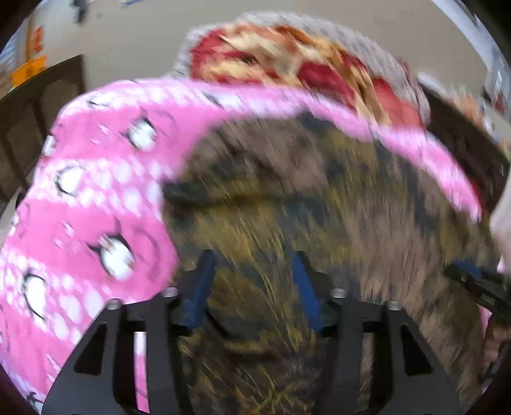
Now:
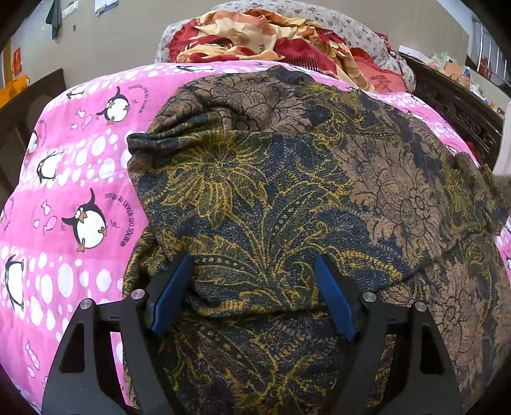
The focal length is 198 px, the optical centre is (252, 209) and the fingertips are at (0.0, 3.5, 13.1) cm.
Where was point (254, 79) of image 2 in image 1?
[280, 125]
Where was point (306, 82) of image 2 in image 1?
[328, 131]
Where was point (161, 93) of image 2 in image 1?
[189, 128]
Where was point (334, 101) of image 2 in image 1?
[351, 155]
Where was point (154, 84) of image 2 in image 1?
[182, 116]
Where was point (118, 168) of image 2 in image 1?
[145, 202]
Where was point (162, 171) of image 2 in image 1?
[190, 219]
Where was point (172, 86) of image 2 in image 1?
[201, 122]
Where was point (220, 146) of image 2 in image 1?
[245, 201]
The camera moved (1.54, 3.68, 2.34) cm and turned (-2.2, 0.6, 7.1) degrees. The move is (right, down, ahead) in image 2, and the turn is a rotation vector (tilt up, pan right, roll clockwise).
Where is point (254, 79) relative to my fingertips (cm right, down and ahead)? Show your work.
Match in image 1: (280, 125)
Lens distortion: too large to triangulate
Depth ≈ 18.7 cm
Right of the camera ≈ 0.2 cm
Down from the camera ≈ -14.7 cm
Offset = (right, down, depth) - fingertips = (0.2, -14.7, 18.7) - (0.0, 3.5, 13.1) = (0.2, -18.2, 5.6) cm
Between the fingers? no
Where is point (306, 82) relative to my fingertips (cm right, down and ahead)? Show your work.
Match in image 1: (328, 131)
Lens distortion: too large to triangulate
Depth ≈ 20.0 cm
Right of the camera ≈ 6.6 cm
Down from the camera ≈ -15.7 cm
Offset = (right, down, depth) - fingertips = (6.6, -15.7, 20.0) - (0.0, 3.5, 13.1) = (6.6, -19.2, 6.9) cm
Between the fingers? no
